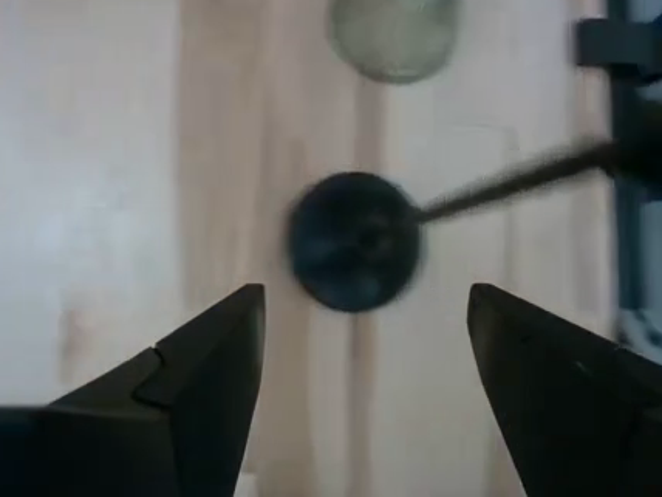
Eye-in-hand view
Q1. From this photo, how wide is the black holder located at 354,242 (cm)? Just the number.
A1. 7.0

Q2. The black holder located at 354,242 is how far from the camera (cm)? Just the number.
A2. 25.3

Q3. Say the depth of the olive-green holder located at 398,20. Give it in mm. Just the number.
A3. 245

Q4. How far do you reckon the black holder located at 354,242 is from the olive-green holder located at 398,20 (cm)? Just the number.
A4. 11.1

